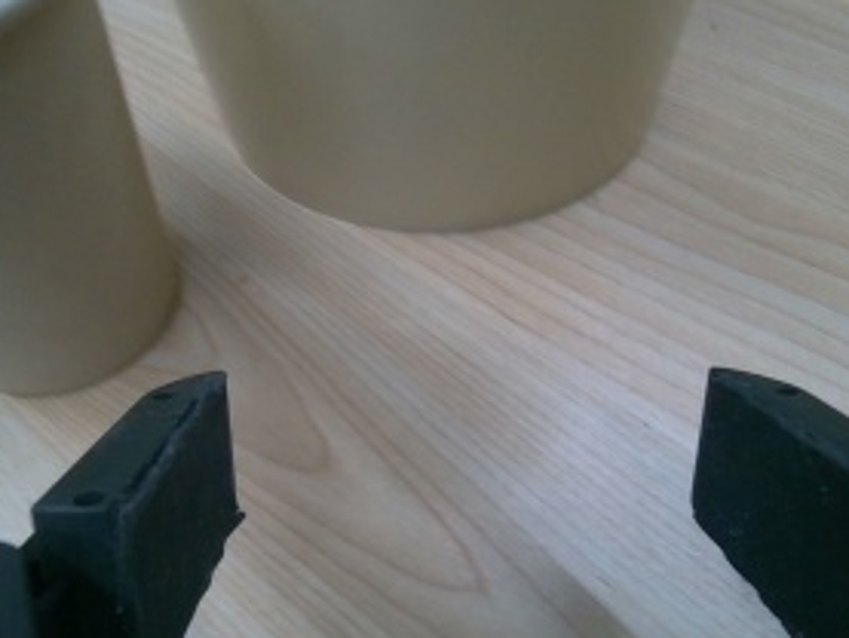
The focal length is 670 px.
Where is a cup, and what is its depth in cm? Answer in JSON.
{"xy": [433, 108], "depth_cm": 14.3}
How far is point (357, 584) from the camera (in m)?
0.124
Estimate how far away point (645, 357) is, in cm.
15.0
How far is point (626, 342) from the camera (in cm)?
15.3
